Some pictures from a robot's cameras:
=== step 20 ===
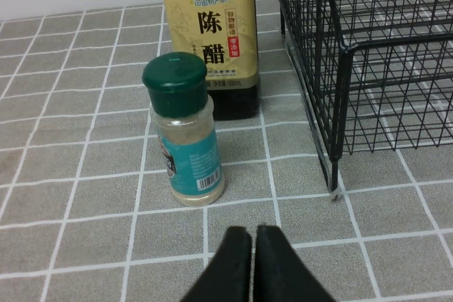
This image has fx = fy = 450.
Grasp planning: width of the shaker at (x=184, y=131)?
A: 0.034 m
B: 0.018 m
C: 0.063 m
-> A
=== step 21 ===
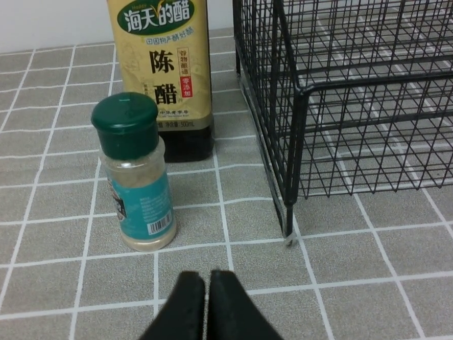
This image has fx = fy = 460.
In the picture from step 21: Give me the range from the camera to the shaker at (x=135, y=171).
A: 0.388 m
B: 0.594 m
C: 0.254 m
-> C
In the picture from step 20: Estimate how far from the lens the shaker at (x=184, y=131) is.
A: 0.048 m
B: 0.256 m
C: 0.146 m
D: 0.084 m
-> B
